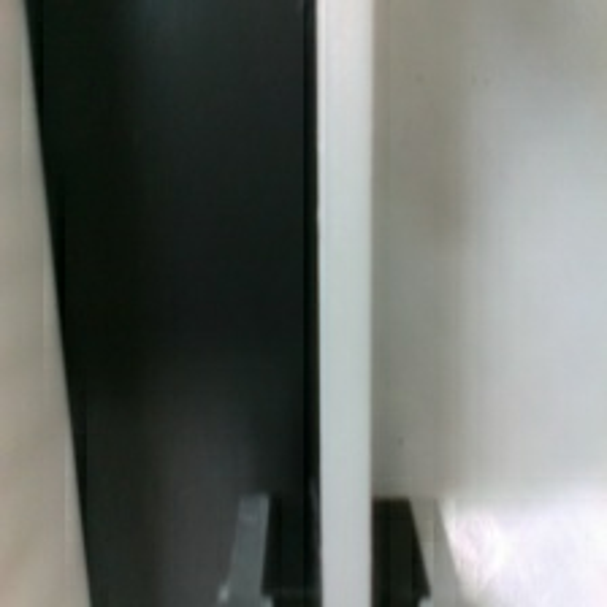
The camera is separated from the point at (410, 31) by 68 mm.
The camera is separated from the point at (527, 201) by 70 mm.
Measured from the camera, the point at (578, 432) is 73 mm away.
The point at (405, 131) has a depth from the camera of 70 mm.
